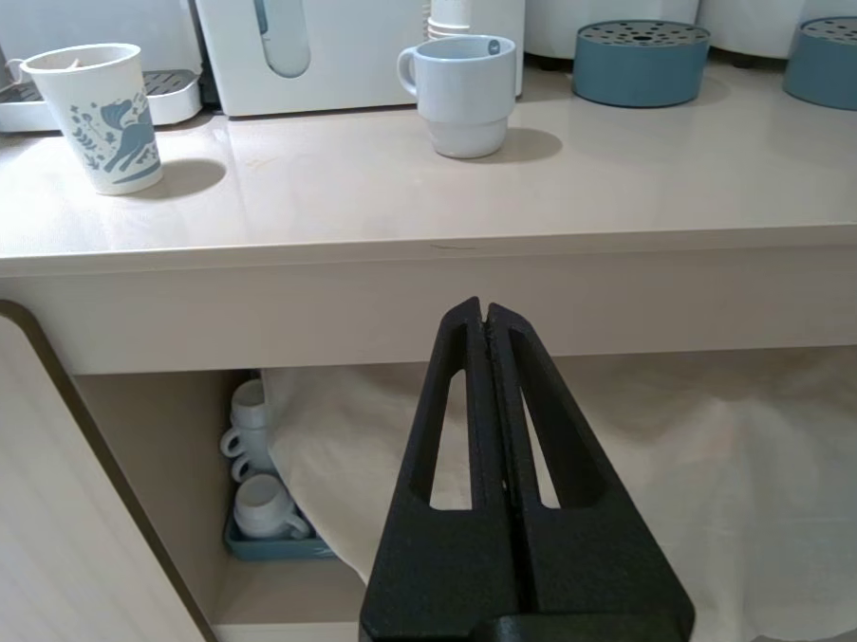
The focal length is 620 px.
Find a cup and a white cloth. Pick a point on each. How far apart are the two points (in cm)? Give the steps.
Cup: pixel (85, 77), depth ≈ 39.8 cm
White cloth: pixel (739, 432), depth ≈ 65.2 cm
Gap in the image plane ≈ 60.9 cm
Depth gap = 65.2 − 39.8 = 25.4 cm
Straight-line distance = √(gap in the image plane² + depth gap²) = √(60.9² + 25.4²) = 66.0 cm
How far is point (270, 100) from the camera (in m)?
0.565
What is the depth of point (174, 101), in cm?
56.0
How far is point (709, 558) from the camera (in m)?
0.682
